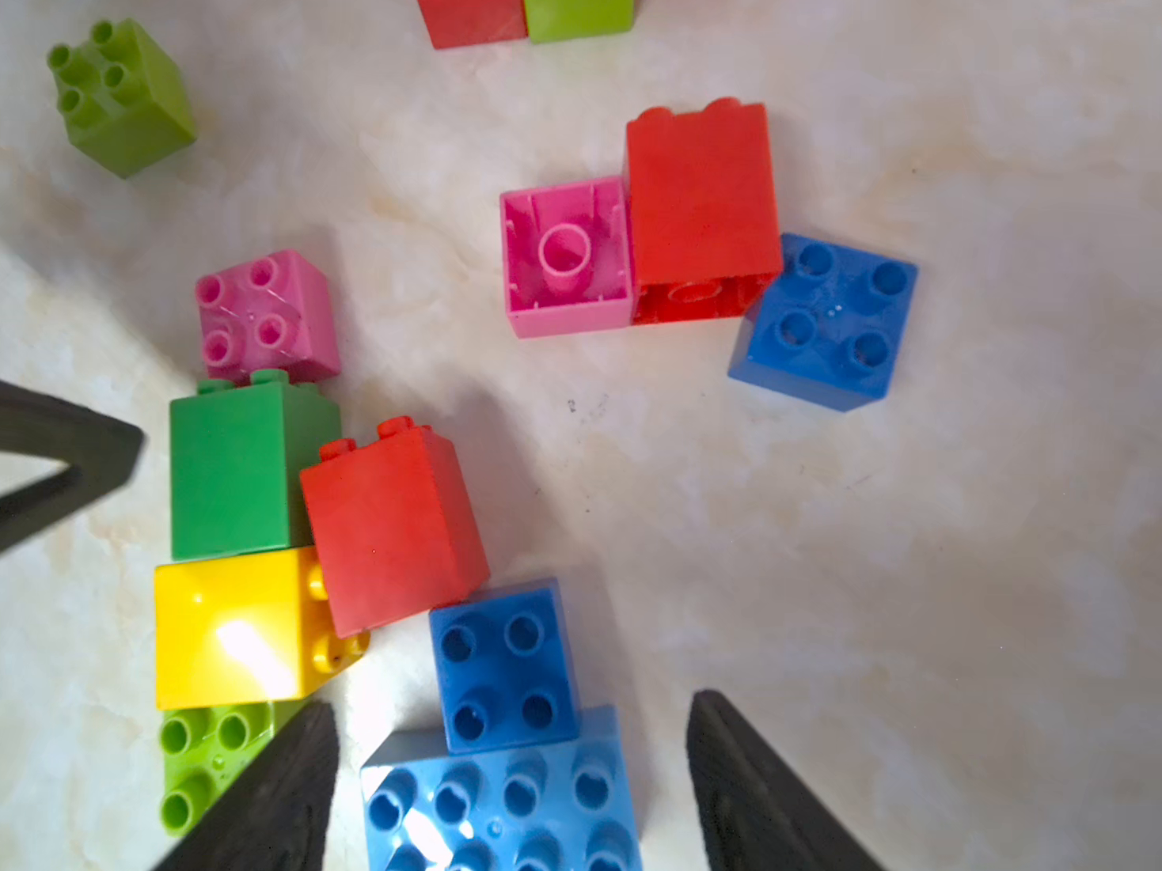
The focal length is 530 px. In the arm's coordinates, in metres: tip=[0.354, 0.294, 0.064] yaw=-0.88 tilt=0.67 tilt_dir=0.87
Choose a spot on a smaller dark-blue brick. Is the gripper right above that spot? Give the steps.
Smaller dark-blue brick: at (504, 668)
Going straight down, the gripper lands at: (535, 680)
Gap right in the image ~ -0.007 m
Gap up in the image ~ 0.002 m
Image right, in the arm's axes = (cos(yaw), sin(yaw)) = (cos(-0.88), sin(-0.88)) = (0.637, -0.771)
Image up, in the arm's axes = (-sin(yaw), cos(yaw)) = (0.771, 0.637)
Move = gap right * image right + gap up * image up = -0.007 * (0.637, -0.771) + 0.002 * (0.771, 0.637) = (-0.003, 0.007) m
Target = tip + move = (0.354, 0.294) + (-0.003, 0.007) = (0.351, 0.301) m
Distance to move = sqrt((-0.003)**2 + 0.007**2) = 0.008 m
Lined up (within 0.02 m)? 0.008 < 0.02, so yes
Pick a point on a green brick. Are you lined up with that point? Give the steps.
Green brick: at (236, 471)
Going straight down, the gripper lands at: (535, 680)
Gap right in the image ~ -0.075 m
Gap up in the image ~ 0.046 m
Image right, in the arm's axes = (cos(yaw), sin(yaw)) = (cos(-0.88), sin(-0.88)) = (0.637, -0.771)
Image up, in the arm's axes = (-sin(yaw), cos(yaw)) = (0.771, 0.637)
Move = gap right * image right + gap up * image up = -0.075 * (0.637, -0.771) + 0.046 * (0.771, 0.637) = (-0.012, 0.087) m
Target = tip + move = (0.354, 0.294) + (-0.012, 0.087) = (0.342, 0.381) m
Distance to move = sqrt((-0.012)**2 + 0.087**2) = 0.088 m
Lined up (within 0.02 m)? 0.088 >= 0.02, so no
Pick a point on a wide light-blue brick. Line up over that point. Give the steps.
Wide light-blue brick: at (504, 823)
Going straight down, the gripper lands at: (535, 680)
Gap right in the image ~ -0.008 m
Gap up in the image ~ -0.031 m
Image right, in the arm's axes = (cos(yaw), sin(yaw)) = (cos(-0.88), sin(-0.88)) = (0.637, -0.771)
Image up, in the arm's axes = (-sin(yaw), cos(yaw)) = (0.771, 0.637)
Move = gap right * image right + gap up * image up = -0.008 * (0.637, -0.771) + (-0.031) * (0.771, 0.637) = (-0.029, -0.014) m
Target = tip + move = (0.354, 0.294) + (-0.029, -0.014) = (0.325, 0.280) m
Distance to move = sqrt((-0.029)**2 + (-0.014)**2) = 0.032 m
Lined up already (within 0.02 m)? 0.032 >= 0.02, so no
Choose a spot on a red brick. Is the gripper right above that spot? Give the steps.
Red brick: at (391, 528)
Going straight down, the gripper lands at: (535, 680)
Gap right in the image ~ -0.034 m
Gap up in the image ~ 0.033 m
Image right, in the arm's axes = (cos(yaw), sin(yaw)) = (cos(-0.88), sin(-0.88)) = (0.637, -0.771)
Image up, in the arm's axes = (-sin(yaw), cos(yaw)) = (0.771, 0.637)
Move = gap right * image right + gap up * image up = -0.034 * (0.637, -0.771) + 0.033 * (0.771, 0.637) = (0.004, 0.047) m
Target = tip + move = (0.354, 0.294) + (0.004, 0.047) = (0.358, 0.341) m
Distance to move = sqrt(0.004**2 + 0.047**2) = 0.047 m
Lined up (within 0.02 m)? 0.047 >= 0.02, so no
